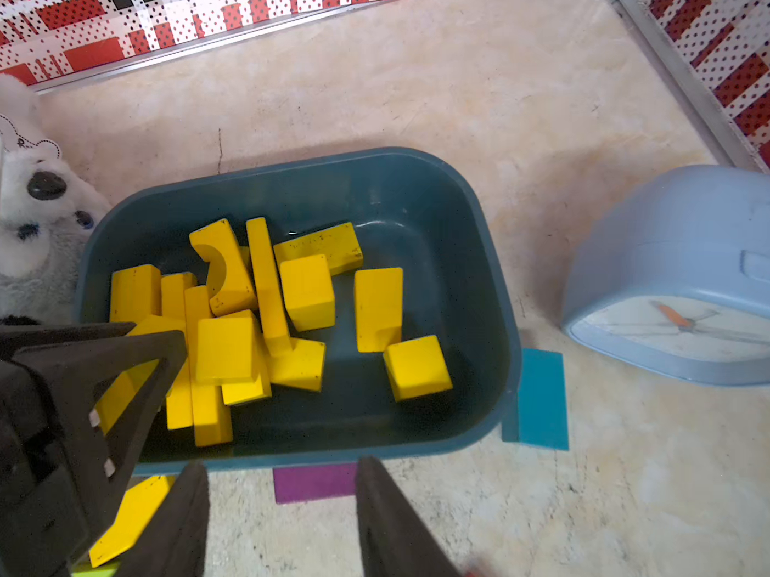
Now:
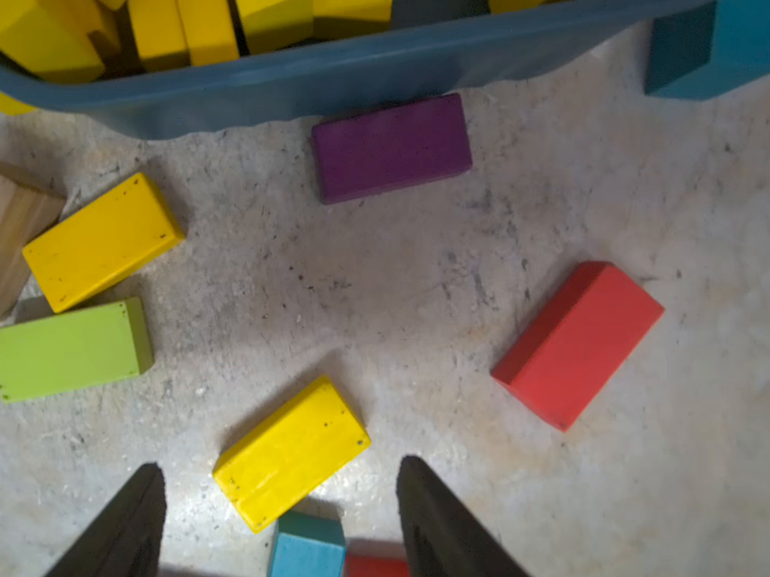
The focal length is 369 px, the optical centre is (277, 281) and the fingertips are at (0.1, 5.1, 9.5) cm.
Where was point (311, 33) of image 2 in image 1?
[269, 396]
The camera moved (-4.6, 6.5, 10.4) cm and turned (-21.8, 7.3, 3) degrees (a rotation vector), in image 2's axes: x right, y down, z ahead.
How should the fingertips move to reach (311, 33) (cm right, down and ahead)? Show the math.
Match in image 1: (269, 396)
Lens distortion: small, but non-square pixels can throw off triangulation
Estimated depth ≈ 14.1 cm
Right of the camera ≈ 1.3 cm
Down from the camera ≈ -8.9 cm
From the fingertips = (right, down, depth) - fingertips = (1.3, -8.9, 14.1) - (0.1, 5.1, 9.5) = (1.2, -14.0, 4.6) cm
Between the fingers? no
